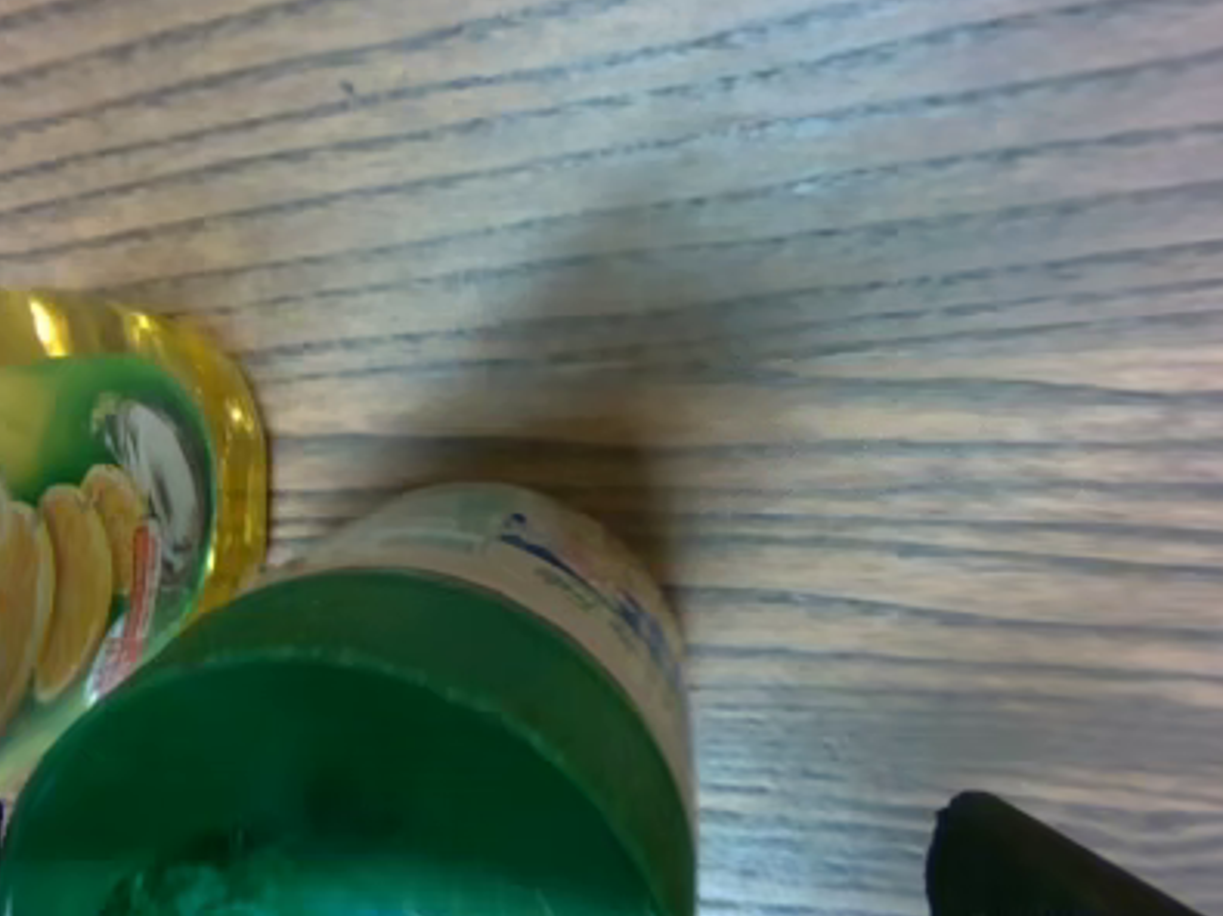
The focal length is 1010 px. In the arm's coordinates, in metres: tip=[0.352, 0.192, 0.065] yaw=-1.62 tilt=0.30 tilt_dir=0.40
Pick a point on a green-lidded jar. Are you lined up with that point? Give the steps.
Green-lidded jar: at (354, 827)
Going straight down, the gripper lands at: (490, 840)
Gap right in the image ≈ -0.008 m
Gap up in the image ≈ 0.009 m
Image right, in the arm's axes = (cos(yaw), sin(yaw)) = (cos(-1.62), sin(-1.62)) = (-0.049, -0.999)
Image up, in the arm's axes = (-sin(yaw), cos(yaw)) = (0.999, -0.049)
Move = gap right × image right + gap up × image up = -0.008 × (-0.049, -0.999) + 0.009 × (0.999, -0.049) = (0.009, 0.008) m
Target = tip + move = (0.352, 0.192) + (0.009, 0.008) = (0.361, 0.200) m
Distance to move = √(0.009² + 0.008²) = 0.012 m
Lined up (within 0.02 m)? 0.012 < 0.02, so yes
